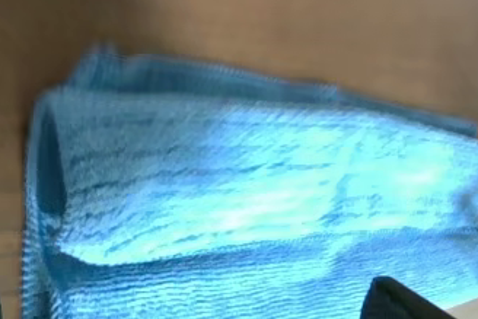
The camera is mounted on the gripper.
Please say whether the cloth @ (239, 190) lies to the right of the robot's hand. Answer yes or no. yes
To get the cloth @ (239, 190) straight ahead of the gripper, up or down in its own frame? down
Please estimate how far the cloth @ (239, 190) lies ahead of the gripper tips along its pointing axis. around 0.080 meters
